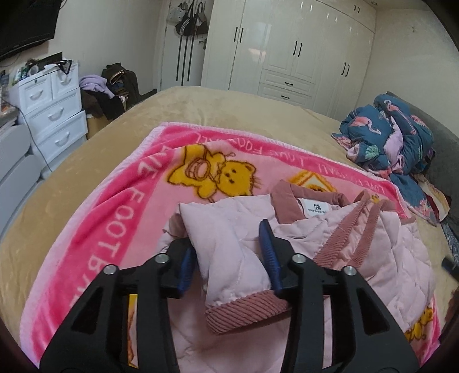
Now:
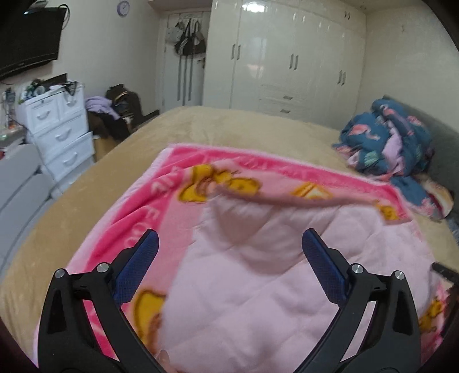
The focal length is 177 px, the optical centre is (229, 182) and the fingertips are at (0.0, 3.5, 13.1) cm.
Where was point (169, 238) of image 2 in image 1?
[153, 223]
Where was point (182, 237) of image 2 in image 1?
[168, 223]
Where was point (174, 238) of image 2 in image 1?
[159, 224]
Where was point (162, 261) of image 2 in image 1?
[144, 248]
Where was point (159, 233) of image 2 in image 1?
[143, 217]
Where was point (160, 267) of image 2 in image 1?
[142, 254]
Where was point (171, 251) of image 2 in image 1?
[155, 238]
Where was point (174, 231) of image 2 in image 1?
[160, 215]
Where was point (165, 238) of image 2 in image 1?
[149, 223]
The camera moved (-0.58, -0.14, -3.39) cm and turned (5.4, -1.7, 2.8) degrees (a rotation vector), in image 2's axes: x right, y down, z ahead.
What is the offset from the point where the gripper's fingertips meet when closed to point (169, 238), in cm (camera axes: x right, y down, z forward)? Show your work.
In image 1: (153, 223)
Lens distortion: small
Without the rotation = (153, 223) rotated by (-5.4, 1.7, -2.8) degrees = (160, 244)
Shift in x = 160 - 169 = -9 px, too small to triangulate
Depth by eye ~ 32.8 cm
Right of the camera ~ -12.1 cm
Down from the camera ~ 11.2 cm
From the fingertips = (right, down, depth) - fingertips = (-12.1, 11.2, 32.8) - (0.0, 3.5, 13.1) = (-12.1, 7.7, 19.7) cm
Between the fingers? no
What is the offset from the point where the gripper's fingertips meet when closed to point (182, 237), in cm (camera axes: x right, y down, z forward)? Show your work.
In image 1: (168, 223)
Lens distortion: small
Without the rotation = (168, 223) rotated by (-5.4, 1.7, -2.8) degrees = (175, 243)
Shift in x = 175 - 182 = -7 px, too small to triangulate
Depth by eye ~ 33.7 cm
Right of the camera ~ -9.5 cm
Down from the camera ~ 11.1 cm
From the fingertips = (right, down, depth) - fingertips = (-9.5, 11.1, 33.7) - (0.0, 3.5, 13.1) = (-9.5, 7.6, 20.6) cm
Between the fingers? no
